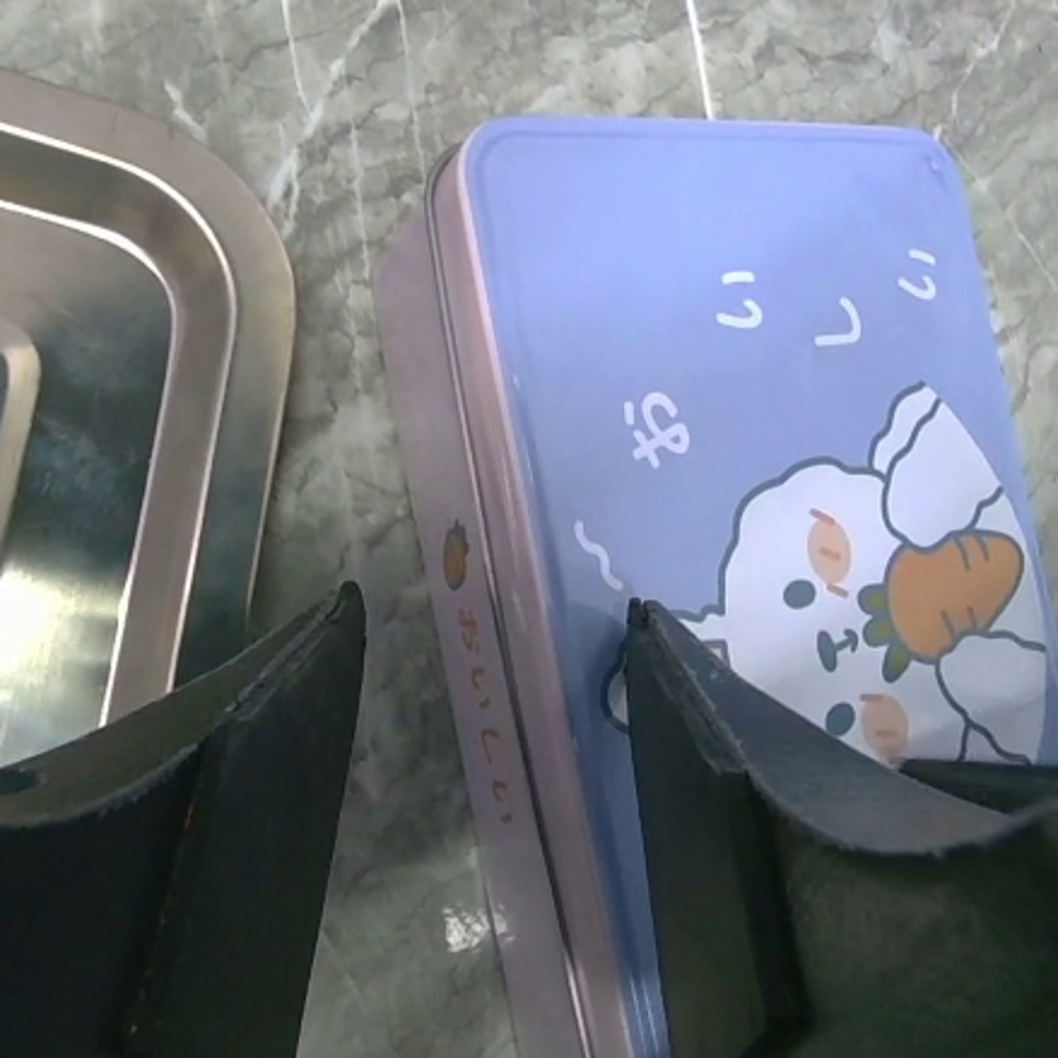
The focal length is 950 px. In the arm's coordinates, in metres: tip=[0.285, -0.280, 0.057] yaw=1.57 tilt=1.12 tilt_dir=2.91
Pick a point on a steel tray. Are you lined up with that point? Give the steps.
Steel tray: pixel (27, 295)
Where the gripper would land if lowered vertically: (469, 620)
Gap right in the image ≈ -0.073 m
Gap up in the image ≈ 0.056 m
Image right, in the arm's axes = (cos(yaw), sin(yaw)) = (cos(1.57), sin(1.57)) = (0.001, 1.000)
Image up, in the arm's axes = (-sin(yaw), cos(yaw)) = (-1.000, 0.001)
Move = gap right * image right + gap up * image up = -0.073 * (0.001, 1.000) + 0.056 * (-1.000, 0.001) = (-0.056, -0.073) m
Target = tip + move = (0.285, -0.280) + (-0.056, -0.073) = (0.229, -0.353) m
Distance to move = sqrt((-0.056)^2 + (-0.073)^2) = 0.092 m
Lined up (within 0.02 m)? 0.092 >= 0.02, so no
